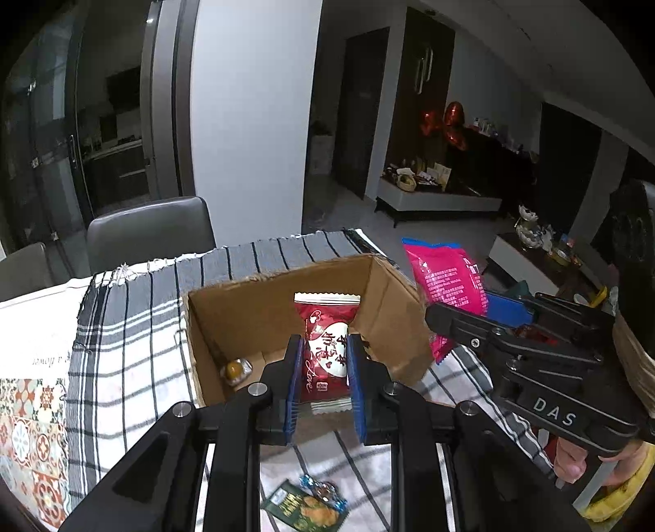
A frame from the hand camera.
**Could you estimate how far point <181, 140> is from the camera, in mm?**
922

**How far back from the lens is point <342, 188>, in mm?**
3044

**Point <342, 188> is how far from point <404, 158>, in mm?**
970

